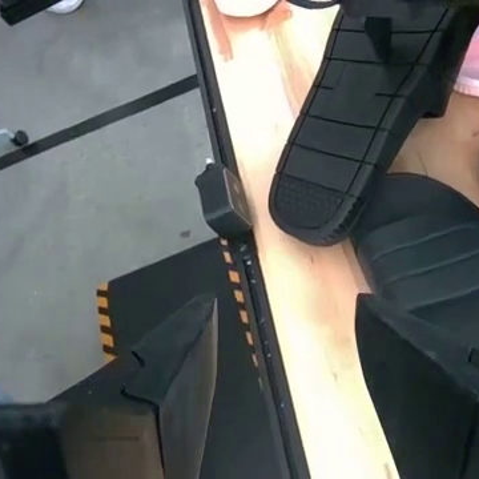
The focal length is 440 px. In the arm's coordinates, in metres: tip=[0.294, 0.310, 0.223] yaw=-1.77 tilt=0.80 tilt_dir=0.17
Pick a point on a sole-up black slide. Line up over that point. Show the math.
Sole-up black slide: at (381, 87)
Where the gripper would land: (384, 375)
Offset right in the picture ≈ 0.024 m
Offset up in the picture ≈ 0.191 m
Picture right, in the arm's axes = (cos(yaw), sin(yaw)) = (cos(-1.77), sin(-1.77)) = (-0.198, -0.980)
Picture up, in the arm's axes = (-sin(yaw), cos(yaw)) = (0.980, -0.198)
Move = offset right × picture right + offset up × picture up = 0.024 × (-0.198, -0.980) + 0.191 × (0.980, -0.198) = (0.182, -0.061) m
Goal = tip + move = (0.294, 0.310) + (0.182, -0.061) = (0.476, 0.249) m
Distance to move = √(0.182² + (-0.061)²) = 0.192 m
Lined up to begin with (within 0.02 m)? 0.192 ≥ 0.02, so no
